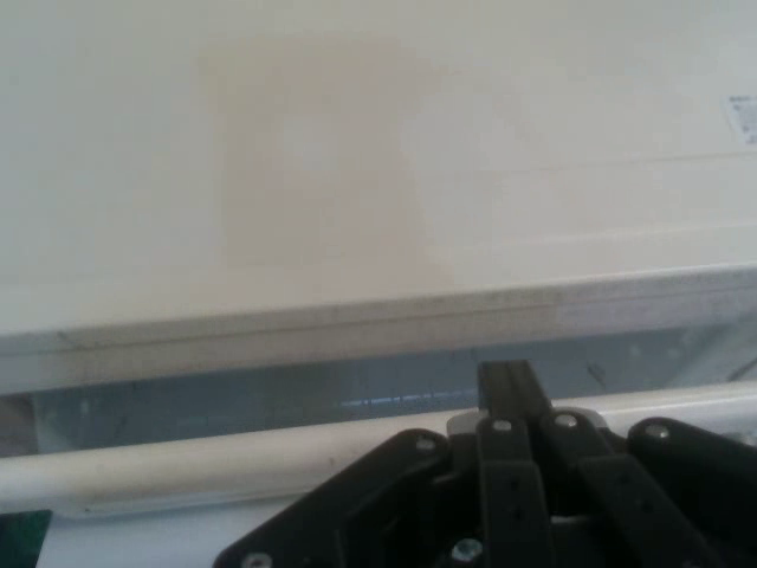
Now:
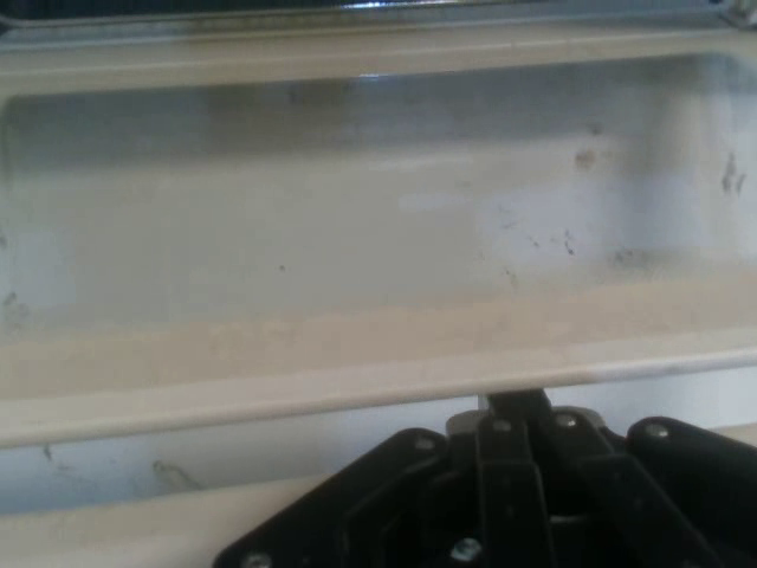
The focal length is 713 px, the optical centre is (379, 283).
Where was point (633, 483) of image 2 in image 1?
on the gripper
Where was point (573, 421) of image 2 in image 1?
on the gripper
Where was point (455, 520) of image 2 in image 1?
moved
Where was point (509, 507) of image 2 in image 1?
on the gripper
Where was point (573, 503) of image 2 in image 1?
on the gripper
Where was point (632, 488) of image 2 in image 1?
on the gripper
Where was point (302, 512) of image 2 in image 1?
on the gripper
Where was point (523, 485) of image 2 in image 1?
on the gripper
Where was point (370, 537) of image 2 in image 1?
on the gripper
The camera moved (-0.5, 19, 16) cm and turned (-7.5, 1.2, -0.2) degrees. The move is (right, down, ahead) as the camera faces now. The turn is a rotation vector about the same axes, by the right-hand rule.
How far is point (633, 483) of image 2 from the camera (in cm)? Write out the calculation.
In image 1: it moves with the camera, so can't triangulate
Depth ≈ 11.0 cm
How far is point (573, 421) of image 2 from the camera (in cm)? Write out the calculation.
In image 1: it moves with the camera, so can't triangulate
Depth ≈ 13.9 cm
